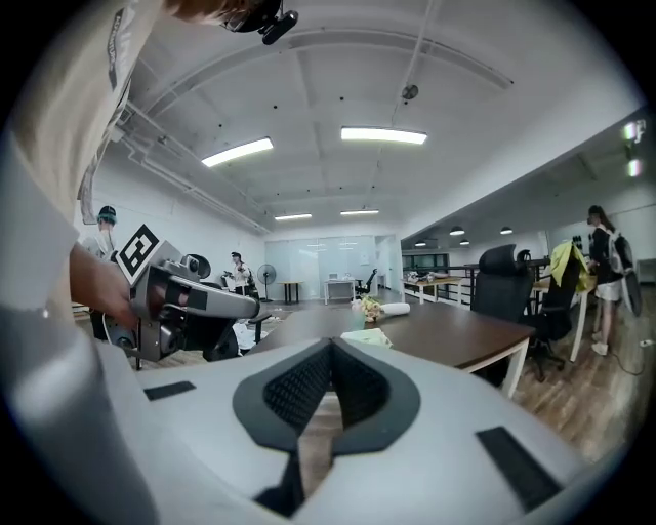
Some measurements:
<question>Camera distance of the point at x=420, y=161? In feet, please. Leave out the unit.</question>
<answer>9.9</answer>
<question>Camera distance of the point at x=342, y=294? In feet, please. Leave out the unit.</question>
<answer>17.7</answer>
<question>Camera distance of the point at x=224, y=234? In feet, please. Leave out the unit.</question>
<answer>12.9</answer>
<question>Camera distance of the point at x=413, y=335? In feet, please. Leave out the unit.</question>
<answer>1.9</answer>
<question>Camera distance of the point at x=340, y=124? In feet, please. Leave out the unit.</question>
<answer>7.4</answer>
